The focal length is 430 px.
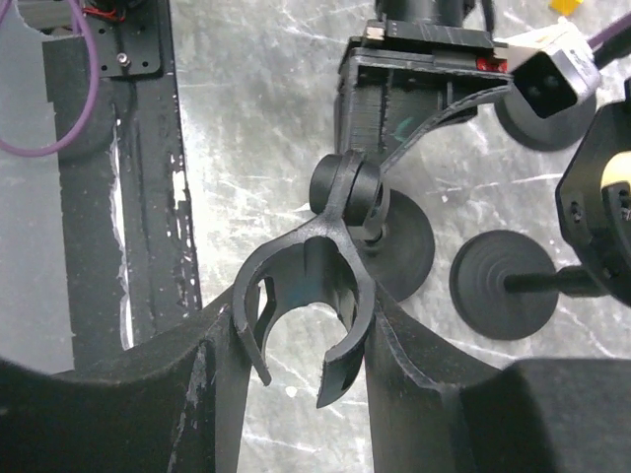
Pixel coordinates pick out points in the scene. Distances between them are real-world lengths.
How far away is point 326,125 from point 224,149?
10.8 centimetres

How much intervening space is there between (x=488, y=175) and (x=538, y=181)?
5.6cm

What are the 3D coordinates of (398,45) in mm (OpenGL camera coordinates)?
(48, 110, -245)

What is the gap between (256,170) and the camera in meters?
0.43

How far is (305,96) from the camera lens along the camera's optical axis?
17.58 inches

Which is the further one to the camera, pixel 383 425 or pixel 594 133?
pixel 594 133

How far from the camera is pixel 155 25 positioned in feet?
1.44

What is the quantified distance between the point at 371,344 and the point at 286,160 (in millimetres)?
346

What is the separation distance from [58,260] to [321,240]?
1.239ft

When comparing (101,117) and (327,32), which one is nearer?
(101,117)

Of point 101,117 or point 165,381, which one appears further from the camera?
point 101,117

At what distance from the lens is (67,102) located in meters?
0.43

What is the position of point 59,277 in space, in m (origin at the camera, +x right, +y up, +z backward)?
(-0.239, -0.038, -0.403)

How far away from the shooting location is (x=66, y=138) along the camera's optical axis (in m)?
0.41

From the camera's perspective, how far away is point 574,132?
0.45 meters

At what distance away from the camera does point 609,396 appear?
0.103 feet

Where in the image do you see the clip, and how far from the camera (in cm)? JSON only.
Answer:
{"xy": [314, 242], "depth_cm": 11.7}

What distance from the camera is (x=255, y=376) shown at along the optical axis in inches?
15.91
